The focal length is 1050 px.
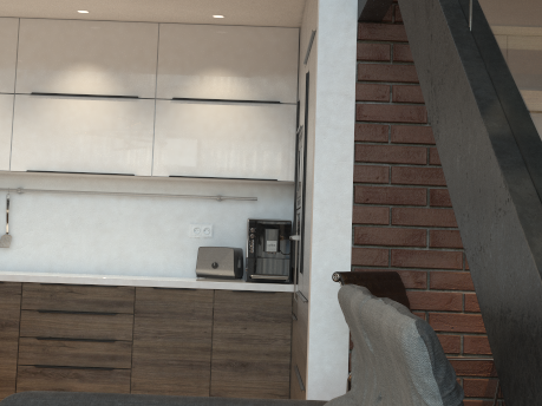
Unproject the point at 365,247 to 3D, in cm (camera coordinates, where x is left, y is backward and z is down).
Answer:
(-38, -424, 18)

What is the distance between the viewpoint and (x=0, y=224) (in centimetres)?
661

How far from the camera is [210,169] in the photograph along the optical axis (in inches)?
249

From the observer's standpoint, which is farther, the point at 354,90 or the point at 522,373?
the point at 354,90

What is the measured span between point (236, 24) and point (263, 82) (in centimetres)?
39

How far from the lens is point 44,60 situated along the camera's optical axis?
6.33 meters

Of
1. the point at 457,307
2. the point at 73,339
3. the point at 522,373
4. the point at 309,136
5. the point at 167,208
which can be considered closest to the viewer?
the point at 522,373

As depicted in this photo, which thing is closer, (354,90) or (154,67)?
(354,90)

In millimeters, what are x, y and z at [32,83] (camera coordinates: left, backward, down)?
(1454, -6321, -730)

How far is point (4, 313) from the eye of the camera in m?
6.01

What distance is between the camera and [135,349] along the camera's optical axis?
237 inches

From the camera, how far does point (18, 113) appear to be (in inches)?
249

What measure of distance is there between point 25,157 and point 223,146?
3.94 feet

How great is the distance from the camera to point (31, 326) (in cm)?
601

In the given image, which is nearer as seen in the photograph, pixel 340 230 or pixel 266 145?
pixel 340 230

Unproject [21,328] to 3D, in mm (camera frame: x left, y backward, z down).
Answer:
(1416, -6006, 710)

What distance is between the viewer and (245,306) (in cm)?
603

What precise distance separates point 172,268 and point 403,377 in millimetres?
4906

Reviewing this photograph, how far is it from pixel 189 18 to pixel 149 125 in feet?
2.28

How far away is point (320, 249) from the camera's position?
13.9 ft

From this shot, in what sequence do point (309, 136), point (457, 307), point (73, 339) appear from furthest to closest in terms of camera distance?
point (73, 339) > point (309, 136) > point (457, 307)

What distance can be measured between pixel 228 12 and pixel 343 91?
1.94 metres

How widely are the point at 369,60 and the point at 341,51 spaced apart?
12cm
